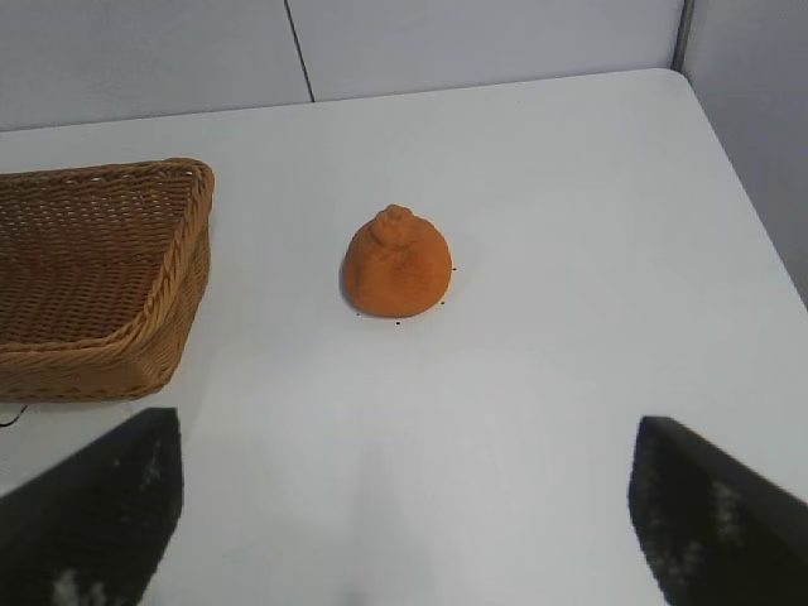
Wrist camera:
How wide is the fruit at pixel (398, 265), for grasping purposes? Measure in m. Just the number.
0.079

